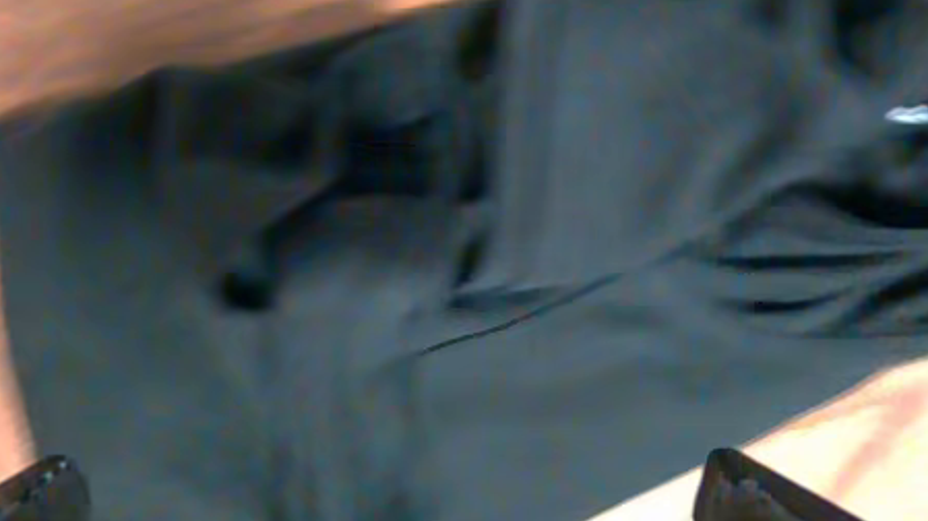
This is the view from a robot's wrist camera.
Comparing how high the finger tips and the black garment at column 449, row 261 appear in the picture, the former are lower.
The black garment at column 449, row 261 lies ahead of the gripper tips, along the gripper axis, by 13.1 centimetres.
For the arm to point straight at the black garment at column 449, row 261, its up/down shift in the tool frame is 3.2 centimetres down.
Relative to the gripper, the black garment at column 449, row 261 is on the right.
